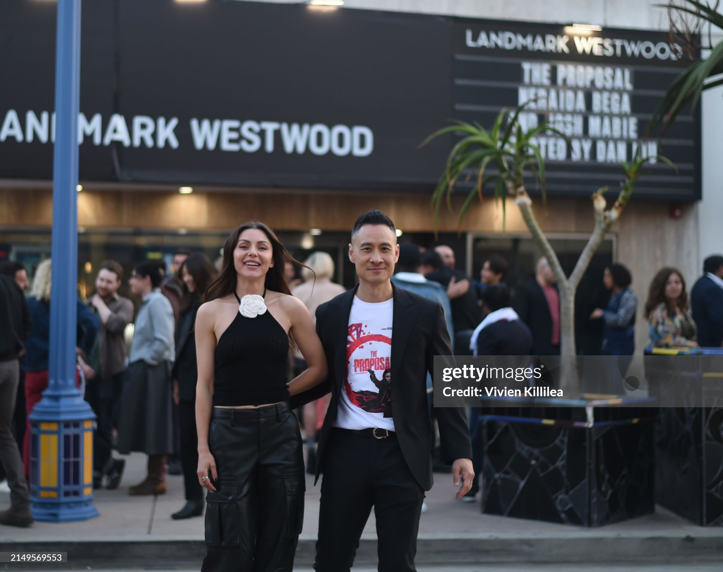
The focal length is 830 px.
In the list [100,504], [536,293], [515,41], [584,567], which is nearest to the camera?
[584,567]

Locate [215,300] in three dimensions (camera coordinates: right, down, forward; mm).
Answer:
(-662, 67, 3775)

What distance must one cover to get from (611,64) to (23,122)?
25.1ft

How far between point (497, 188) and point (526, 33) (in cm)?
538

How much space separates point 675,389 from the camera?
6289mm

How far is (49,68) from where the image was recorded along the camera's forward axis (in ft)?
32.2

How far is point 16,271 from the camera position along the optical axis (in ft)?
23.4

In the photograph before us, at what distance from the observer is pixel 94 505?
6660mm

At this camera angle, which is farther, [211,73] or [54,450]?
[211,73]

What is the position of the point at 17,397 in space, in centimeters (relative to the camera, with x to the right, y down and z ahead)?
(-319, 103, 768)

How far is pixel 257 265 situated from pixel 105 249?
7568 mm

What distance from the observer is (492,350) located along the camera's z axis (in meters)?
6.57

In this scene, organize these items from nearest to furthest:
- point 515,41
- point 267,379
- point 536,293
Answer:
point 267,379 < point 536,293 < point 515,41

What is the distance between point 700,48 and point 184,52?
671cm

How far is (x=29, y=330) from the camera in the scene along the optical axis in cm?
630

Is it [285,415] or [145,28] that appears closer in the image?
[285,415]

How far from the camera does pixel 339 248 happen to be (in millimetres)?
11391

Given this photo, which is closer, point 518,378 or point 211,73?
point 518,378

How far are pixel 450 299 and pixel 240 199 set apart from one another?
3977 millimetres

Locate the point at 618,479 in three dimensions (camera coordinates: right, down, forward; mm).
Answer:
(1889, 1426, 6105)

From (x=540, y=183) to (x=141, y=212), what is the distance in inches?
209

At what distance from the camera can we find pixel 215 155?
10227 millimetres

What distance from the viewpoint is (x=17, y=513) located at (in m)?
5.88
